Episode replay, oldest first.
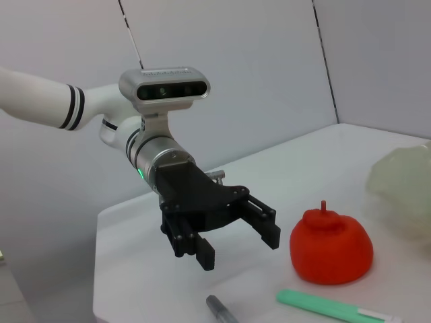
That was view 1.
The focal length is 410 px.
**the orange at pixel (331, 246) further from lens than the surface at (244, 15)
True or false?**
False.

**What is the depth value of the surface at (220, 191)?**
Estimated at 41.2 centimetres.

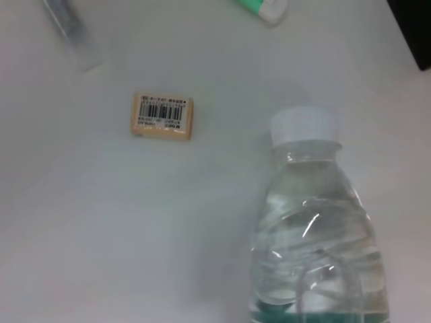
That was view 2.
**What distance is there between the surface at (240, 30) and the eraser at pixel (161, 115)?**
Best guess: 7.0 centimetres.

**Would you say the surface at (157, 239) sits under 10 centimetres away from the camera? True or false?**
False.

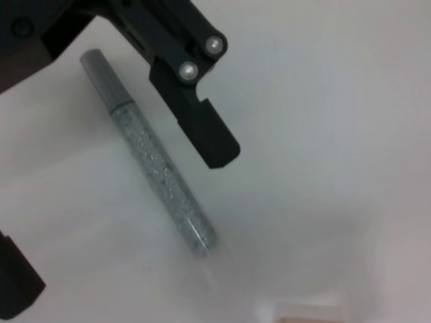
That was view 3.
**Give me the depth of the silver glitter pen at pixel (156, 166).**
Estimated at 19.1 centimetres.

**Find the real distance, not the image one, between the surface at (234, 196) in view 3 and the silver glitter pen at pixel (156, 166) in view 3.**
Best guess: 4.1 centimetres.

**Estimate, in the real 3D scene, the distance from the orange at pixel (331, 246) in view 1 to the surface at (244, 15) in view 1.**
approx 64.1 centimetres

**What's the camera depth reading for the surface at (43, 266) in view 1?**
Estimated at 88.9 centimetres.

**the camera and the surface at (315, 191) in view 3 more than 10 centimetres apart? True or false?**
True.

